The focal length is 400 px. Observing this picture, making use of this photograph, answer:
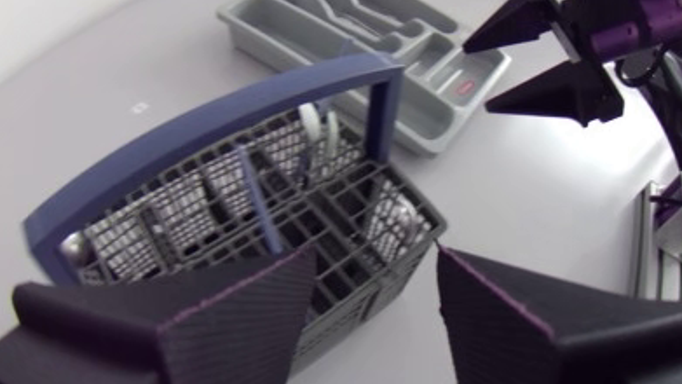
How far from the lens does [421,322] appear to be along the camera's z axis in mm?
334

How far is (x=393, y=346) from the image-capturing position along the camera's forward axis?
1.047 feet

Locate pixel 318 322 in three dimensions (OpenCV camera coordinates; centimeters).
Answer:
(-1.3, 7.1, 20.7)

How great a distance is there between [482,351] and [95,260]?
226 millimetres

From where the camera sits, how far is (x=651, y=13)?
21.5 cm

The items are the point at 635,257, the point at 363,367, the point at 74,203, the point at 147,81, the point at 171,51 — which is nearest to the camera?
the point at 74,203

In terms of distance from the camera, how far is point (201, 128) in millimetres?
150

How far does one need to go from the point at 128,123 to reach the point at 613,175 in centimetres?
65.4

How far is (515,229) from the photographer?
1.318 feet

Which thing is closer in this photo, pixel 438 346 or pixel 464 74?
pixel 438 346

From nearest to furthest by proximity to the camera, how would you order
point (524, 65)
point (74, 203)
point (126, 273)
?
point (74, 203) → point (126, 273) → point (524, 65)

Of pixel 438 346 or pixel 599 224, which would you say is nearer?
pixel 438 346

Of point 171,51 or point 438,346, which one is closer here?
point 438,346

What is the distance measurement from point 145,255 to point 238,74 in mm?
340

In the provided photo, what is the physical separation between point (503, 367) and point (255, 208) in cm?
20.1

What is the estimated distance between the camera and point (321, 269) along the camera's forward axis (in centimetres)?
23.1

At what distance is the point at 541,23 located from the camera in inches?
11.86

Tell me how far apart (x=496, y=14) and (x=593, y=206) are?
28.8 centimetres

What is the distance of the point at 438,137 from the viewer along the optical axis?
0.467 m

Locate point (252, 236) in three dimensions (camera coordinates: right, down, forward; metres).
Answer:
(-0.053, 0.027, 0.232)

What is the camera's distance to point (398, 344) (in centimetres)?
32.0

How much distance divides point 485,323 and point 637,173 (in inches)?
23.38

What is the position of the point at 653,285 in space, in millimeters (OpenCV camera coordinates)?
(329, 112, 321)
